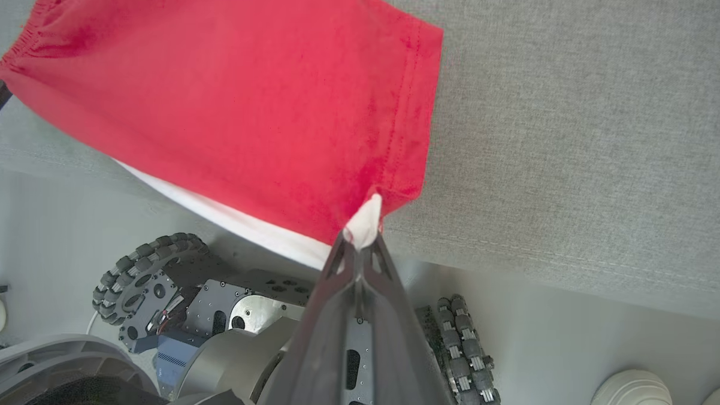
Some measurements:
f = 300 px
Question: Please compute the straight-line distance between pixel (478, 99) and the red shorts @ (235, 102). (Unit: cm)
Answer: 14.7

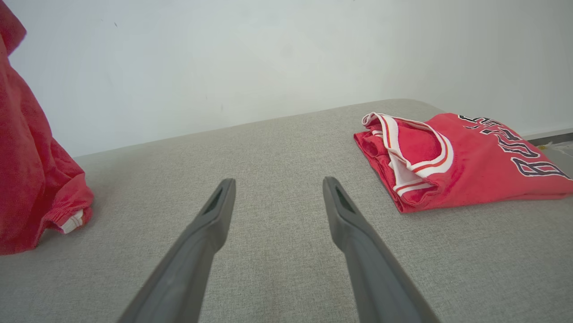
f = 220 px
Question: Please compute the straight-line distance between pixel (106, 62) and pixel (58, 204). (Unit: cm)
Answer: 49.2

